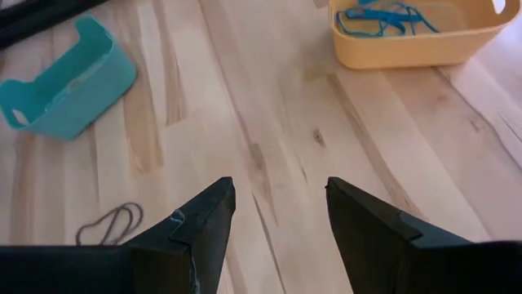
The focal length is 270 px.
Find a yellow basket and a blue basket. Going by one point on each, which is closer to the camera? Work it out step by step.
Yellow basket: at (466, 20), depth ≈ 27.7 cm
Blue basket: at (69, 80), depth ≈ 37.8 cm
Comparison: 27.7 < 37.8
Answer: yellow basket
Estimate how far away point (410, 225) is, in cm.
6.7
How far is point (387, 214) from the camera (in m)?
0.07
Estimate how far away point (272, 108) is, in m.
0.30
